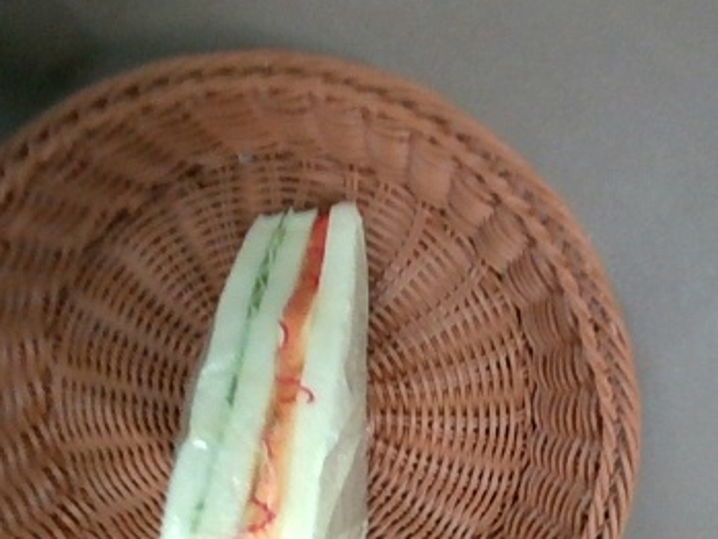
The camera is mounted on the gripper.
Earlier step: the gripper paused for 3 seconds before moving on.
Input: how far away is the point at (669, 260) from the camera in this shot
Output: 0.341 metres
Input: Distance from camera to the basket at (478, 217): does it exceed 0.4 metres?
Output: no
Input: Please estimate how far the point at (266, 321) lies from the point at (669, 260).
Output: 0.176 metres
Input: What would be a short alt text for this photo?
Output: Wrapped sandwich in a woven basket
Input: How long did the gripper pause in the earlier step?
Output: The gripper paused for 3 seconds.
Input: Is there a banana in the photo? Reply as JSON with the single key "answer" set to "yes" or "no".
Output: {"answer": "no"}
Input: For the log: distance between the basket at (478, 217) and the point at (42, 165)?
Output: 0.168 metres
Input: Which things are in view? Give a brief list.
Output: sandwich, wicker basket, grey surface
